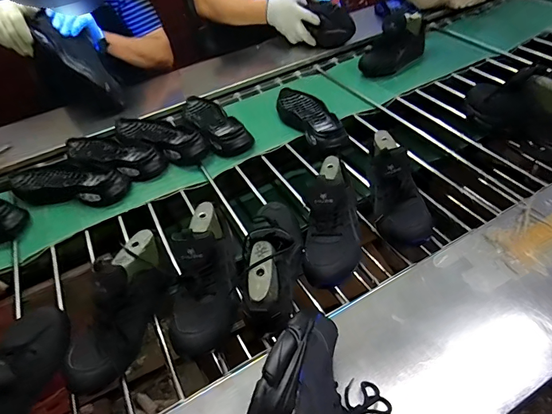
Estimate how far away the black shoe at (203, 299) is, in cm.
59.8
